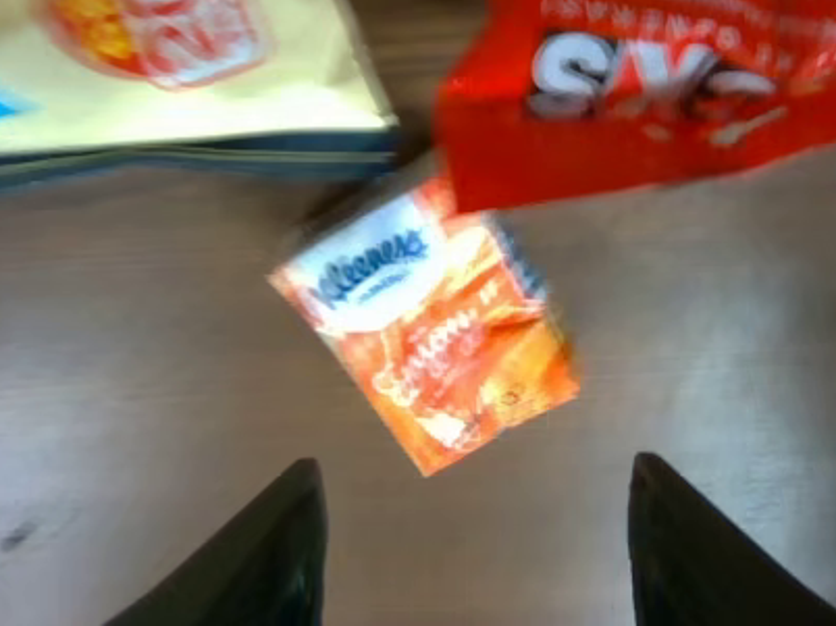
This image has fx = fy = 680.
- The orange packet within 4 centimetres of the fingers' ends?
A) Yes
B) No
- B)
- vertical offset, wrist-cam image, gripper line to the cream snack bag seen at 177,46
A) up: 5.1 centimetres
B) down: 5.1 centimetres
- A)
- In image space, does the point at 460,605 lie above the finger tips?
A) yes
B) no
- B)
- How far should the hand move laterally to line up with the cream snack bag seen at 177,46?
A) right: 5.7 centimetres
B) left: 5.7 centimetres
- B)
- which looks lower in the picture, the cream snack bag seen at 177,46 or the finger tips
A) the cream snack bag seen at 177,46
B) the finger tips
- B)
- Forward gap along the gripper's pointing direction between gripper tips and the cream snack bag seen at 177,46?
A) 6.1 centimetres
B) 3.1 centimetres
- A)
